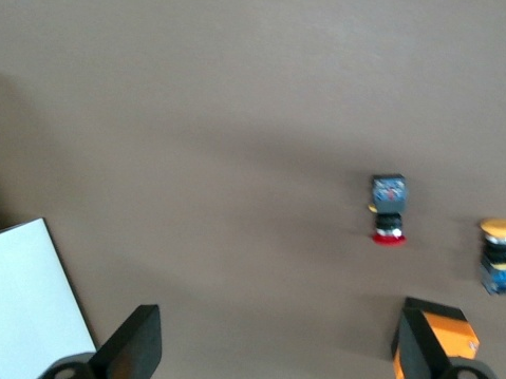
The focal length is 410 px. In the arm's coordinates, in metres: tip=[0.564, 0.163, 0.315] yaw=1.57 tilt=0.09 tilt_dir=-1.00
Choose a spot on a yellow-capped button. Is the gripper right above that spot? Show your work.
Yellow-capped button: at (500, 228)
Going straight down, the gripper lands at: (320, 175)
Error right in the picture ≈ 0.200 m
Error up in the picture ≈ -0.058 m
Picture right, in the arm's axes = (cos(yaw), sin(yaw)) = (cos(1.57), sin(1.57)) = (0.001, 1.000)
Picture up, in the arm's axes = (-sin(yaw), cos(yaw)) = (-1.000, 0.001)
Move = error right * picture right + error up * picture up = 0.200 * (0.001, 1.000) + (-0.058) * (-1.000, 0.001) = (0.058, 0.200) m
Goal = tip + move = (0.564, 0.163) + (0.058, 0.200) = (0.622, 0.363) m
Length of the move = sqrt(0.058^2 + 0.200^2) = 0.208 m
Lined up (within 0.02 m)? 0.208 >= 0.02, so no
